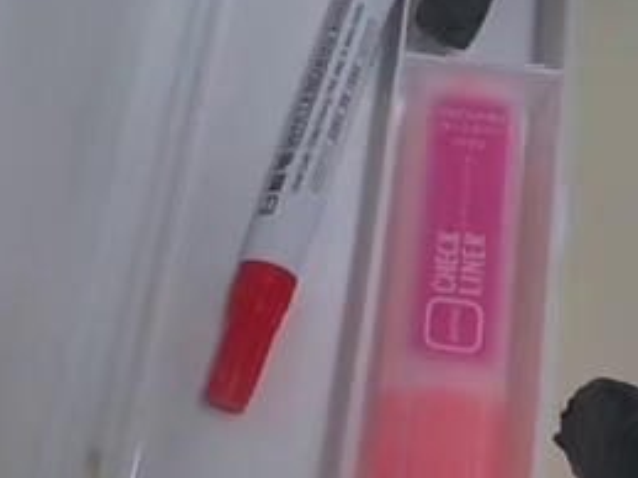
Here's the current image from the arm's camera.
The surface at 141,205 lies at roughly 22.0 cm from the camera.
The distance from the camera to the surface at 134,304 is 21.2 cm.
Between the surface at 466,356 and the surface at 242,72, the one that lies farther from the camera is the surface at 242,72.
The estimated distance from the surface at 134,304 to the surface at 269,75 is 6.9 cm.
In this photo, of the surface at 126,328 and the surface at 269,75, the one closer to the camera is the surface at 126,328.
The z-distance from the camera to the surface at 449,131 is 23.0 cm.
